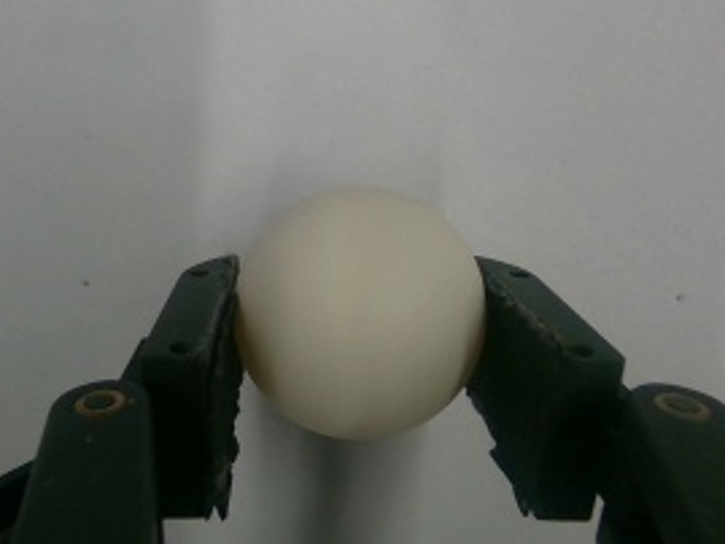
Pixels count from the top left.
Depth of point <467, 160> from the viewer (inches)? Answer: 5.1 inches from the camera.
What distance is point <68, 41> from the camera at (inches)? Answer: Maybe 4.8 inches.
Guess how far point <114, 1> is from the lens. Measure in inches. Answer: Approximately 4.8 inches.
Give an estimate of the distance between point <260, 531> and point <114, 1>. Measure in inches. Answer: Roughly 4.9 inches in a straight line.
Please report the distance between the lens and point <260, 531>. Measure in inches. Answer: I'd say 5.4 inches.
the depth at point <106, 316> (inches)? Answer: It's 5.1 inches away.
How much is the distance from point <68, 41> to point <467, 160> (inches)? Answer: Best guess: 3.6 inches.
